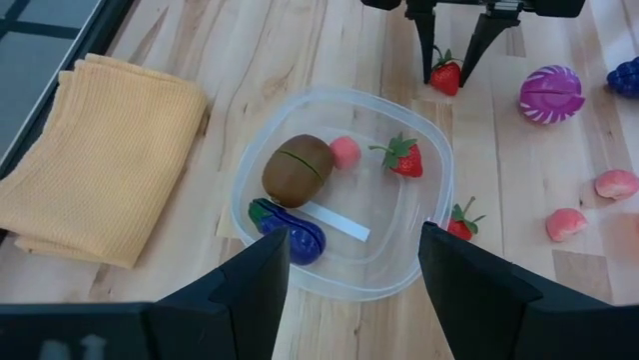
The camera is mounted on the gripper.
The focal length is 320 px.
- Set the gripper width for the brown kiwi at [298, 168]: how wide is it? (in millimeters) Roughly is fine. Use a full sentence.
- In reality, the brown kiwi at [298, 168] is 65mm wide.
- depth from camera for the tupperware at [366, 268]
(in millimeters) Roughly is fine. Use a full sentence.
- The camera sees the tupperware at [366, 268] at a depth of 277mm.
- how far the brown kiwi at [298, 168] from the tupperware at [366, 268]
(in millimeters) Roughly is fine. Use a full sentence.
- The direct distance between the brown kiwi at [298, 168] and the tupperware at [366, 268] works out to 104mm.
